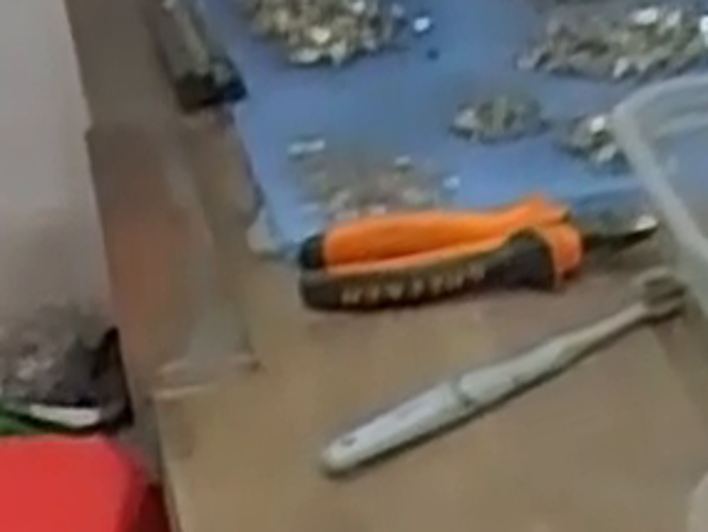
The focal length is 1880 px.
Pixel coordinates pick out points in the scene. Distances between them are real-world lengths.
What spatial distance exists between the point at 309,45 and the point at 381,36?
38mm

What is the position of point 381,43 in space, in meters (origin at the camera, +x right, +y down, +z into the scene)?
(0.015, -0.116, 0.993)

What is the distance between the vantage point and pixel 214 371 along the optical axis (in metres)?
0.741

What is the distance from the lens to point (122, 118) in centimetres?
103.1

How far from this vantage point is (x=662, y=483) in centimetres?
65.8

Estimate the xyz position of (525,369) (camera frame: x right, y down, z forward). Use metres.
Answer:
(0.066, 0.040, 0.726)

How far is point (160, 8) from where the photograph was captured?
105.0 centimetres

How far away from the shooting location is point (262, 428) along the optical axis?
0.700 metres

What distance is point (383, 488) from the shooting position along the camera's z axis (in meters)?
0.672

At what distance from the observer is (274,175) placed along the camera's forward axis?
0.894 meters

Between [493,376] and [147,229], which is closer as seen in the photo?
[493,376]

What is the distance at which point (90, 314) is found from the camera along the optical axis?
1612 mm

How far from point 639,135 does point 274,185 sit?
19.4cm

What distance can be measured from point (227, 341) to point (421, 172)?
154 millimetres

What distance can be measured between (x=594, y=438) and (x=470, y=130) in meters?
0.252

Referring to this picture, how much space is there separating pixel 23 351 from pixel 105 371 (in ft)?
0.243

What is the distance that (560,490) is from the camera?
66.3 cm

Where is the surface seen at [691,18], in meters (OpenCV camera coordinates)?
(0.174, -0.128, 0.967)

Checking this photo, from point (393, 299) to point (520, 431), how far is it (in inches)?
3.88

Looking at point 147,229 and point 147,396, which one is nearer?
point 147,396
